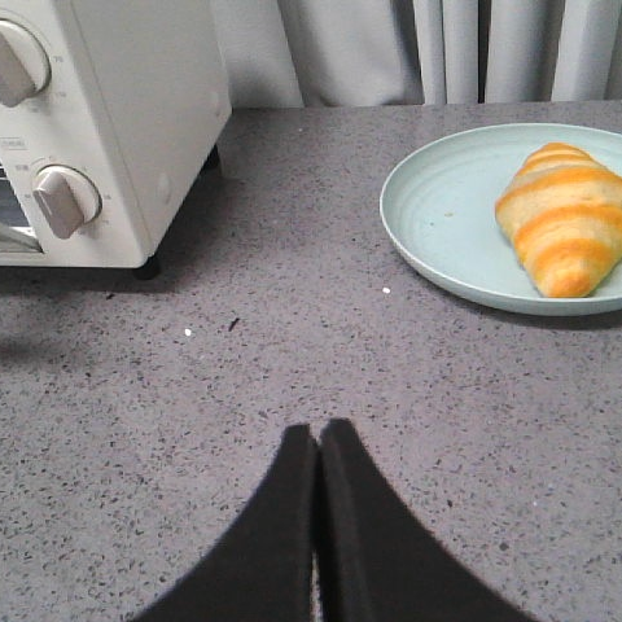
In camera coordinates, the bread near <569, 214> has a depth of 35.4 centimeters.
Width-wise, the bread near <569, 214> comes in at 8.1 centimeters.
